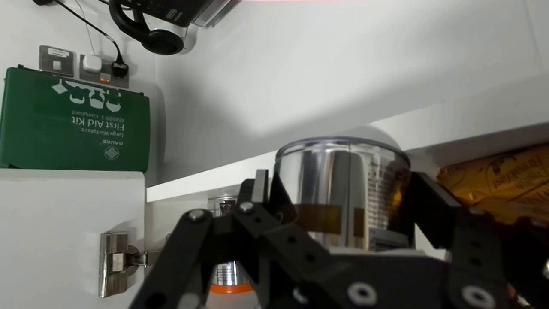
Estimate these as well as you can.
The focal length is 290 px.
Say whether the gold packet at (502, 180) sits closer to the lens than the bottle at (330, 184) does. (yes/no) No
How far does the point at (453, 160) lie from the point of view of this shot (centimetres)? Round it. 19 centimetres
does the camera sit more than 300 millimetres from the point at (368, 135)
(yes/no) No
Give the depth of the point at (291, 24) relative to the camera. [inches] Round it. 23 inches
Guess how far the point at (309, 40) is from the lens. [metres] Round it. 0.55 metres
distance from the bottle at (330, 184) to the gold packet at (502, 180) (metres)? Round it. 0.11 metres
